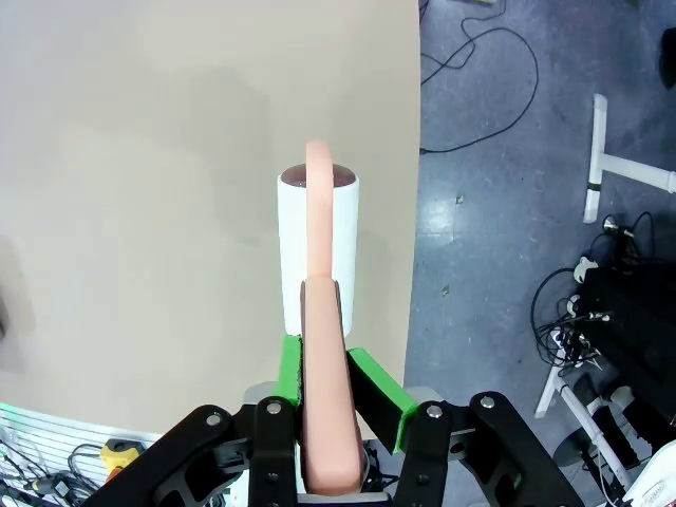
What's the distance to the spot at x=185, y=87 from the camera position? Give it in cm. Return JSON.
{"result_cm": 29.0}
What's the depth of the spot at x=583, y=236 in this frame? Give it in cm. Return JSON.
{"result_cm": 138.5}
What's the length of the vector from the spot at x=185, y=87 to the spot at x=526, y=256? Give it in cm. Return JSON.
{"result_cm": 142.0}
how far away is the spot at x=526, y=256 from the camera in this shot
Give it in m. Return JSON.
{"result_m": 1.401}
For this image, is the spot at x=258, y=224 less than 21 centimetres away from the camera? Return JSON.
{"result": false}
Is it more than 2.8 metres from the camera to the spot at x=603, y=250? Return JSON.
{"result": false}
